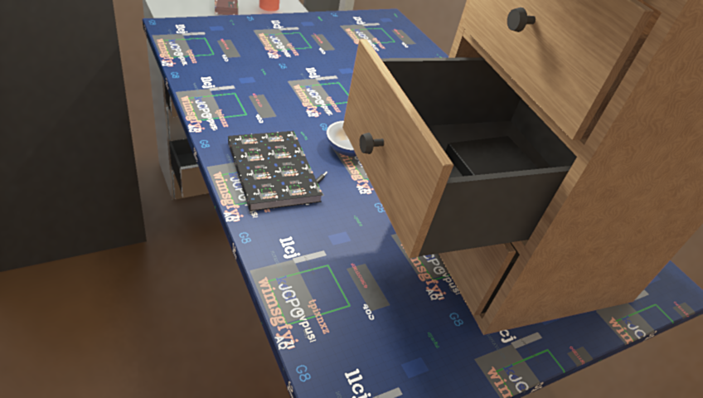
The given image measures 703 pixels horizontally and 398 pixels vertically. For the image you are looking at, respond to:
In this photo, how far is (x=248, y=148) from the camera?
1.009 metres

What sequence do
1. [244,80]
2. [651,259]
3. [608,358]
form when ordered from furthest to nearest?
1. [608,358]
2. [244,80]
3. [651,259]

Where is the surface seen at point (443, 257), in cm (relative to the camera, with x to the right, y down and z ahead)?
(15.4, 9.7, 87.4)

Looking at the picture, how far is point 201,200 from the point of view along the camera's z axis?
2.094 meters

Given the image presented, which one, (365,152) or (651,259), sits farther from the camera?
(651,259)

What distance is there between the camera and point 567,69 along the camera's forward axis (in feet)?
1.889

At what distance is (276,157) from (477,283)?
448mm

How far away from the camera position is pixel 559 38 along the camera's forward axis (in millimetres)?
583

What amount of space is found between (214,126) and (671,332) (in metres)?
1.884

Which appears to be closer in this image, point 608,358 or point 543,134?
point 543,134

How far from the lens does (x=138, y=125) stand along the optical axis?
2.366m

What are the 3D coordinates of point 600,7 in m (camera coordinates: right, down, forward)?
(0.250, -0.192, 0.526)

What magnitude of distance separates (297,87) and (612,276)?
0.777m

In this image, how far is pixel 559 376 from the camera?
788 millimetres

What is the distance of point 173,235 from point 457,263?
1379 mm

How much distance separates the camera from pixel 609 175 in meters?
0.607

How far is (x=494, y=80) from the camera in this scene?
0.838 metres
